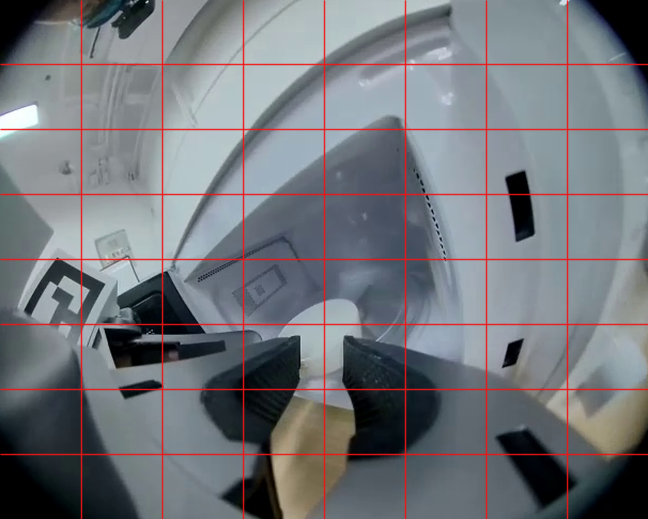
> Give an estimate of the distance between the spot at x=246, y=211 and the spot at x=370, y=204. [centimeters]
25.5 cm.
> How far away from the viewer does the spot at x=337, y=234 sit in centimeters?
34.7 cm.
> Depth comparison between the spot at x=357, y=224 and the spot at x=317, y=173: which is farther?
The spot at x=357, y=224.
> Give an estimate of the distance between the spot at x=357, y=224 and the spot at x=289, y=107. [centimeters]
28.1 cm.
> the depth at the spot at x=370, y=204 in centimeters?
28.8 cm.
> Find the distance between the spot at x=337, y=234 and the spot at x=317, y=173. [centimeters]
28.2 cm.
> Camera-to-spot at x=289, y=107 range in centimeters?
5.0 cm.
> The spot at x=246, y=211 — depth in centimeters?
8.3 cm.
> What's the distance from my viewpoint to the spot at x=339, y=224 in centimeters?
33.4 cm.
